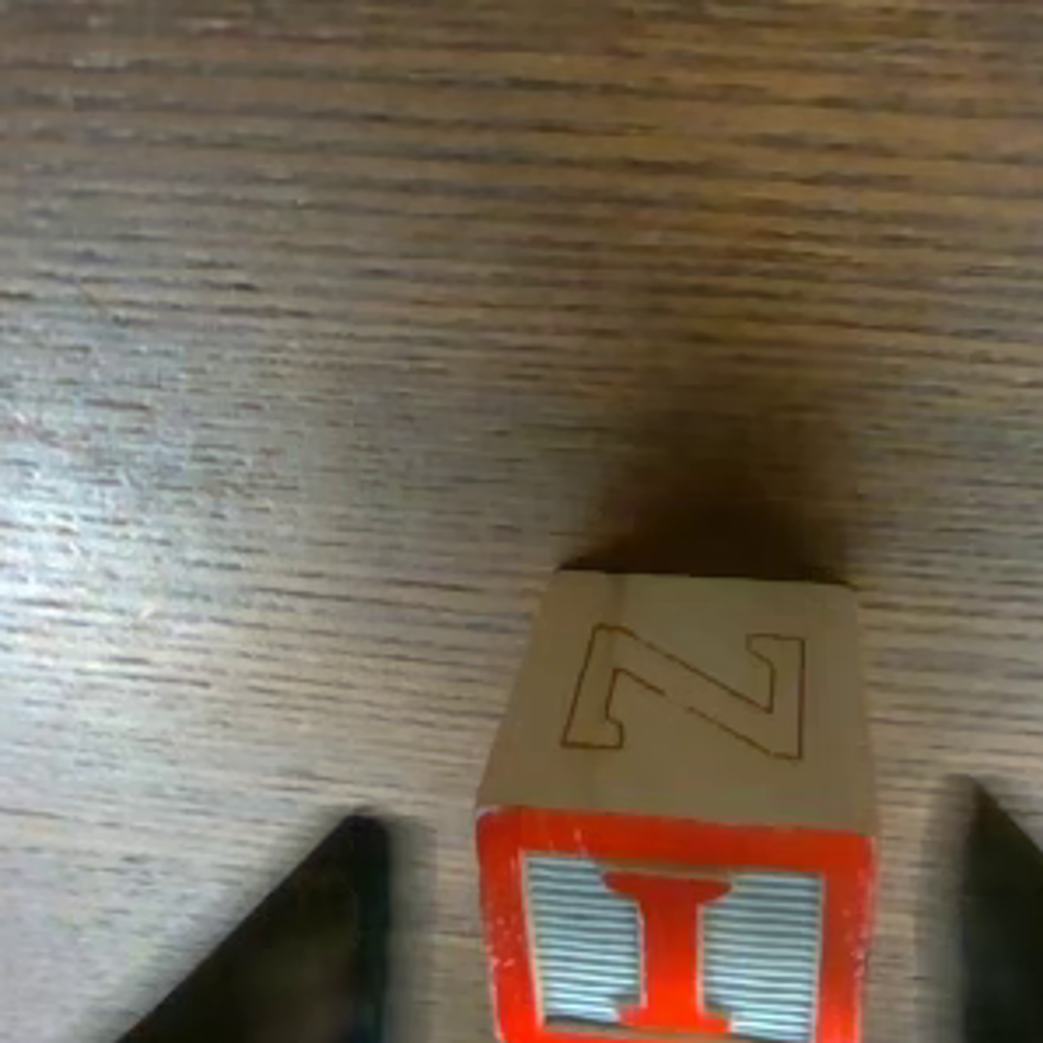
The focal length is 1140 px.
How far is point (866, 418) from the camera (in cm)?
9.8
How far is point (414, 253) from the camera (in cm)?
9.7
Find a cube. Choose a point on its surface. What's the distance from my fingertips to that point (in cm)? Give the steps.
Where the fingertips would meet: at (623, 863), depth ≈ 9.5 cm
Cube: at (677, 792), depth ≈ 8.4 cm
Forward = object depth - fingertip depth = 8.4 - 9.5 = -1.1 cm
Right of the fingertips ≈ 0.4 cm
Down from the fingertips ≈ -0.9 cm
Total distance = sqrt(forward^2 + right^2 + down^2) = sqrt((-1.1)^2 + 0.4^2 + (-0.9)^2) = 1.5 cm
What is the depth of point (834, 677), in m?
0.095
